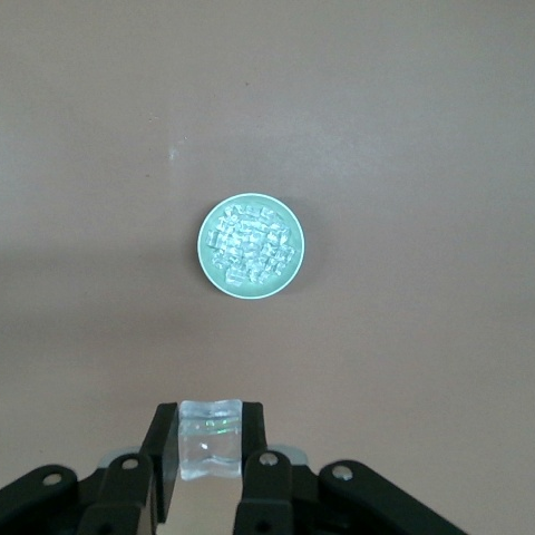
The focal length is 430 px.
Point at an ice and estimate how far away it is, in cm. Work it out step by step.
Location: (211, 424)
Edges: (210, 402), (210, 475)
Apparent size = 475 - 402 = 73 px
Real size ~ 2.6 cm
Distance from the camera = focal length * real size / apparent size = 430 * 2.6 / 73 = 15.3 cm
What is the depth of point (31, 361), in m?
0.626
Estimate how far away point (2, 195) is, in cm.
58.4
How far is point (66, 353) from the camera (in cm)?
62.4
